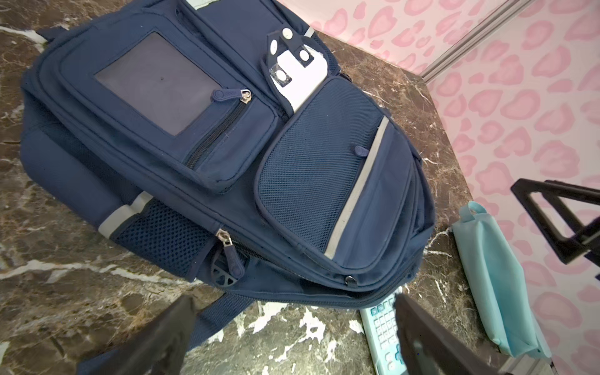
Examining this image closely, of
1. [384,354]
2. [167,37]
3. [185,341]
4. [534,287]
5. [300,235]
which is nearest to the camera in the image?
[185,341]

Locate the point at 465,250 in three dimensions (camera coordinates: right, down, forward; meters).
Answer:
(0.362, 0.124, 0.439)

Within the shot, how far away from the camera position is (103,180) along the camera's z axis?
0.564ft

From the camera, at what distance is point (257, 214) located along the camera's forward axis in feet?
0.626

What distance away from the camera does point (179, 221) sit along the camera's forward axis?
17.6 cm

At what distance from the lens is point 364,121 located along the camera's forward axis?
0.293 metres

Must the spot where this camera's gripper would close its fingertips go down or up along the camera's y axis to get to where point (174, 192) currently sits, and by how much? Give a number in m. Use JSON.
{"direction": "up", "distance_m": 0.047}

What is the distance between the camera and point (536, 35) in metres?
0.526

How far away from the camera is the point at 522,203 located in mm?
223

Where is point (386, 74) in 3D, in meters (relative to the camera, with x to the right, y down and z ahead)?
(0.258, -0.289, 0.577)

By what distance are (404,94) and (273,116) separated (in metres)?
0.516

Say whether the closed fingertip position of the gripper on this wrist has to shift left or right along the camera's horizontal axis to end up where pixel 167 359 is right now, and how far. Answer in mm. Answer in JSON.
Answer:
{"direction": "left", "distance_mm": 46}

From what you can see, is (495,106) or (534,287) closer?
(534,287)

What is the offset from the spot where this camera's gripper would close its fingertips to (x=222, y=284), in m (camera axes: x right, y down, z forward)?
(-0.061, 0.030, 0.091)

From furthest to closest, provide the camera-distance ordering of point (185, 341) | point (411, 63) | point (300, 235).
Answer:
point (411, 63)
point (300, 235)
point (185, 341)

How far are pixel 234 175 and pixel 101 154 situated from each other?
100mm

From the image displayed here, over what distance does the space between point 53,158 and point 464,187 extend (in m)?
0.784

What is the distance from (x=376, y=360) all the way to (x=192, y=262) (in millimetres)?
264

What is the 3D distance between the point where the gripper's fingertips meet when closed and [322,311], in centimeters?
20.5

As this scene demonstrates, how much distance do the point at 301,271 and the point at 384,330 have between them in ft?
0.627

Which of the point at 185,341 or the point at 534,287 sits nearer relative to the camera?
the point at 185,341

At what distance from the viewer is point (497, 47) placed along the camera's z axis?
1.929 feet

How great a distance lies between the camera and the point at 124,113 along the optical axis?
0.172m

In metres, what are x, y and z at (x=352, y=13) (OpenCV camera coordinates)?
(0.144, -0.389, 0.502)

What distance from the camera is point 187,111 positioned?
0.653 feet

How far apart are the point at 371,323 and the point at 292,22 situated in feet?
1.400

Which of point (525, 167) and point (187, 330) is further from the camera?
point (525, 167)
